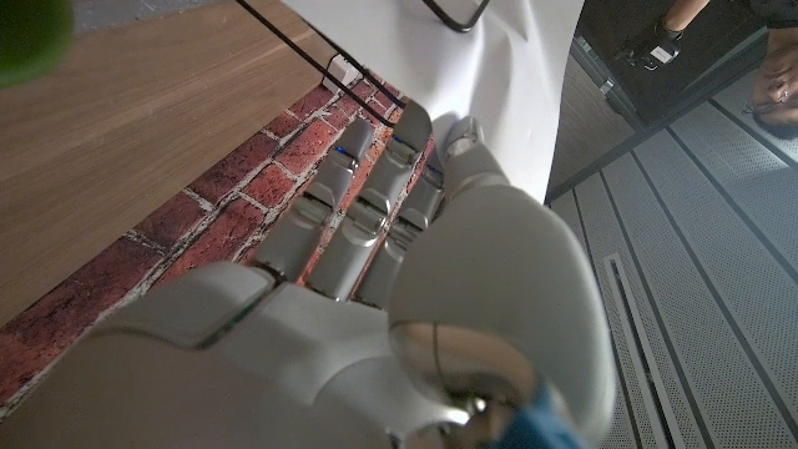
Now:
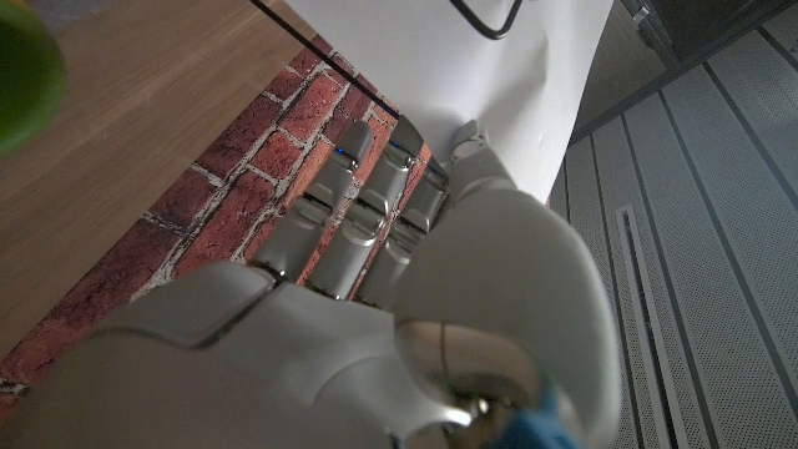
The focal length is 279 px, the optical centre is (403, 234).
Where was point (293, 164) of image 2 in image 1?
[285, 194]
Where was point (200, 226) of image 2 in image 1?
[184, 247]
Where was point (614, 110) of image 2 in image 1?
[592, 167]
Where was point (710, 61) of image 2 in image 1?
[672, 126]
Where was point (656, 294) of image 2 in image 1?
[652, 343]
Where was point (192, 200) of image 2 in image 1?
[180, 222]
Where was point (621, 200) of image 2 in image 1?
[607, 248]
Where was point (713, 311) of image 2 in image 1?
[712, 359]
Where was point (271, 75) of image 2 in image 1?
[271, 115]
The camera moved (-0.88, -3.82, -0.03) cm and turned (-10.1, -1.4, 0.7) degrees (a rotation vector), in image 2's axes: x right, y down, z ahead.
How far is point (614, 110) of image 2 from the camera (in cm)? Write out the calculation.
Match in image 1: (592, 167)
Lens distortion: small, but non-square pixels can throw off triangulation
Depth by eye ≈ 182.8 cm
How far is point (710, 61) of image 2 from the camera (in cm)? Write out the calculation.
Match in image 1: (672, 126)
Lens distortion: small, but non-square pixels can throw off triangulation
Depth by eye ≈ 149.8 cm
